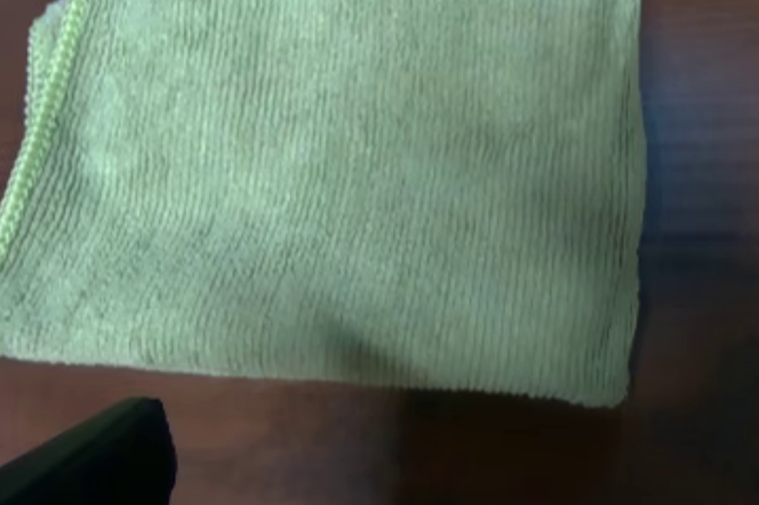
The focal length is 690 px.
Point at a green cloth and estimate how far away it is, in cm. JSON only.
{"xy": [328, 182], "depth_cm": 15.7}
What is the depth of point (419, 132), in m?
0.161
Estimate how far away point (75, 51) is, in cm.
16.8
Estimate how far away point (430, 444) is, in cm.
17.1
